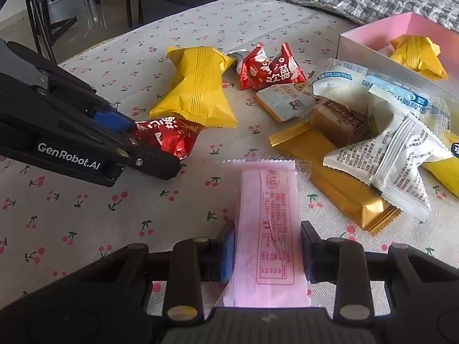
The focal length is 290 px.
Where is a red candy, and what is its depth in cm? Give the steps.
Pixel: (260, 73)
Edge pixels: (241, 70), (295, 60)
Span in the image = √((295 − 241)² + (70 − 60)²) = 55 px
Physical span ≈ 5.6 cm
Distance = focal length × physical span / span in the image = 290 × 5.6 / 55 = 29.5 cm
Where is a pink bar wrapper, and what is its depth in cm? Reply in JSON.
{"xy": [269, 276], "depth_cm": 11.4}
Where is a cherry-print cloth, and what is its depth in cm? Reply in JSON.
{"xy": [38, 225], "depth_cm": 16.7}
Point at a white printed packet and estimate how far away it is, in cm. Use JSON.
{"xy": [387, 161], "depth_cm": 16.6}
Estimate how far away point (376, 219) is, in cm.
17.6
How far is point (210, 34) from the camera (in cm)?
40.5
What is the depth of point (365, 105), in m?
0.215
